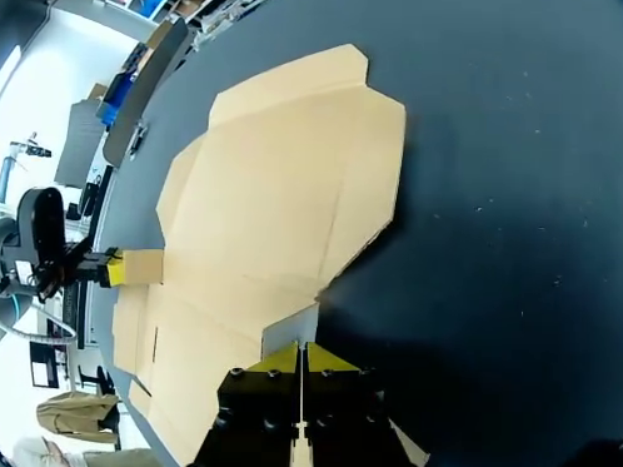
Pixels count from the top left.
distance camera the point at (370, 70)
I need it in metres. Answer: 0.15m.
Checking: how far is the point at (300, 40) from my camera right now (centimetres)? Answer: 21cm.
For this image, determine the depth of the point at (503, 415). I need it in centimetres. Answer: 7cm.
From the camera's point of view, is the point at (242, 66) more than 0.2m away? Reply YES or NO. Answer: YES.
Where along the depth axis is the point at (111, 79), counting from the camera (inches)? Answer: 82in.
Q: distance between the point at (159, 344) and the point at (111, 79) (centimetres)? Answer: 354cm.
